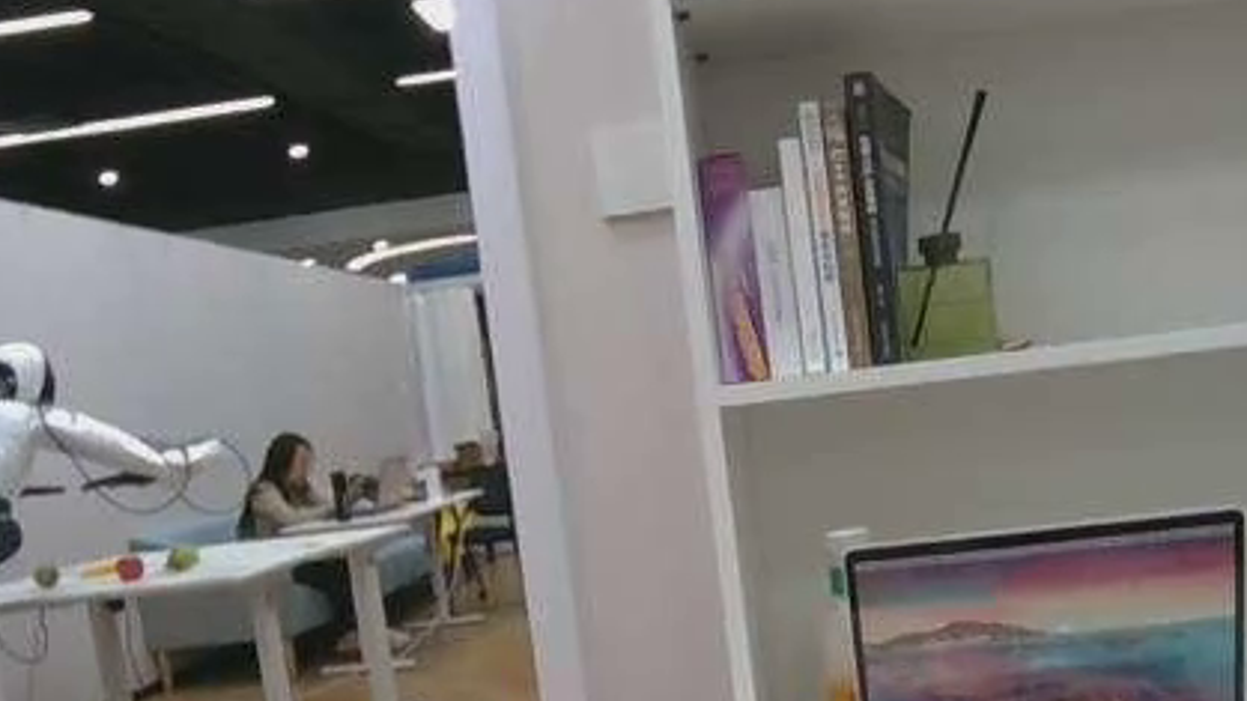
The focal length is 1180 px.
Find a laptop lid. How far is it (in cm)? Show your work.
Location: (1000, 642)
Edges: (858, 666), (1241, 628)
Size in pixels = √((1241 - 858)² + (666 - 628)²) = 385 px
Physical size ≈ 29.4 cm
Distance from the camera = focal length · physical size / size in pixels = 1180 · 29.4 / 385 = 90.1 cm
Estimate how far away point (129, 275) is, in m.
5.333
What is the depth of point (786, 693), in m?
1.277
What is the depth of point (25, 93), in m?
6.341
